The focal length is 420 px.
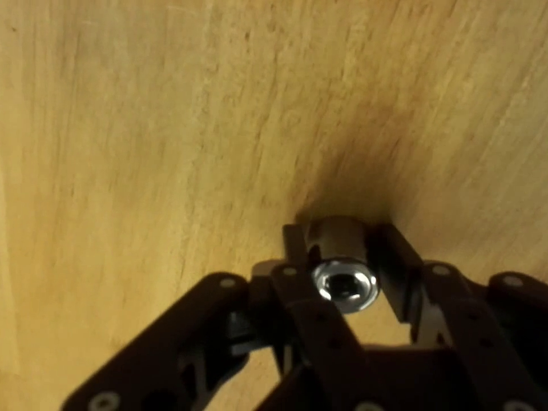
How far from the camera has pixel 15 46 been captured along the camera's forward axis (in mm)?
153

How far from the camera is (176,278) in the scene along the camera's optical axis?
0.199 metres

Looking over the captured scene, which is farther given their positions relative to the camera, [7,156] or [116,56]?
[7,156]

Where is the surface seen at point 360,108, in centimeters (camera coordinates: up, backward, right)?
(3.4, -14.6, 3.0)

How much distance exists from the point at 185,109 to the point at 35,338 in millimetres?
174

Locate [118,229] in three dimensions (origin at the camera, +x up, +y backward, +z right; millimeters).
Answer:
(-11, -189, -70)

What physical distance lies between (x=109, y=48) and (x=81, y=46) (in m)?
0.010

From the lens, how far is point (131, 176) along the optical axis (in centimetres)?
17.4

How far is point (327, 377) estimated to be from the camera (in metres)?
0.076

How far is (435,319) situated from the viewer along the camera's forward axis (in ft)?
0.349

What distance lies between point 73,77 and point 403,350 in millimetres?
145

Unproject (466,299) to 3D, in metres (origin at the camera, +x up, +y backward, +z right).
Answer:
(-0.024, -0.105, 0.048)

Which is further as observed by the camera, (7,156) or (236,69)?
(7,156)

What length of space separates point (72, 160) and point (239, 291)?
0.339 ft

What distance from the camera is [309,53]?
0.139 meters

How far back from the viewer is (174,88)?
152 millimetres

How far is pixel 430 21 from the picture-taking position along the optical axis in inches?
5.10

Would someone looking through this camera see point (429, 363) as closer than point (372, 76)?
Yes

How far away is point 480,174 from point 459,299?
0.212 feet

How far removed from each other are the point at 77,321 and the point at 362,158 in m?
0.175

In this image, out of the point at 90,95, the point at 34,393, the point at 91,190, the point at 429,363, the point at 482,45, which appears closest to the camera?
the point at 429,363

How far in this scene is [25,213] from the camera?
19.3cm

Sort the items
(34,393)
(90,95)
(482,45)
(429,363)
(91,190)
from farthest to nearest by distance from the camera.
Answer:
(34,393) > (91,190) > (90,95) > (482,45) > (429,363)
